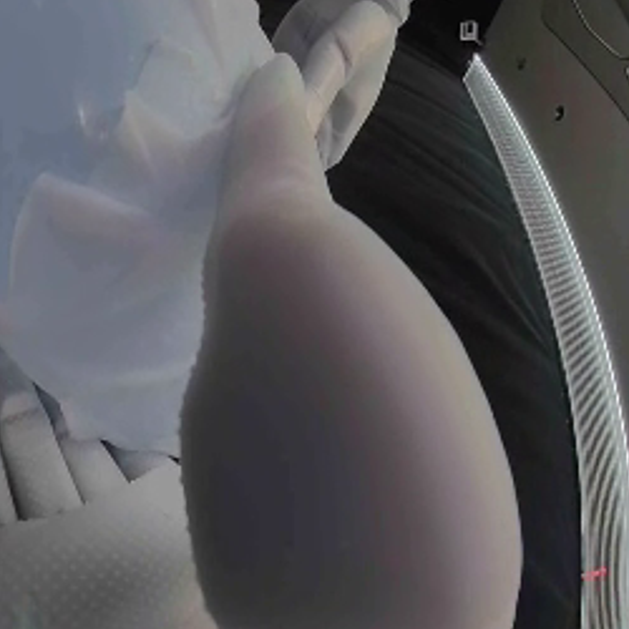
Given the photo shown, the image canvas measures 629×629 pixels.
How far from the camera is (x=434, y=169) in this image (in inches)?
62.50

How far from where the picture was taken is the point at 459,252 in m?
1.412

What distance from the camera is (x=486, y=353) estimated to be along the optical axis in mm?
1268

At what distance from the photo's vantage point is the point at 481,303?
4.484 feet

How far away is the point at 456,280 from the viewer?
1327mm
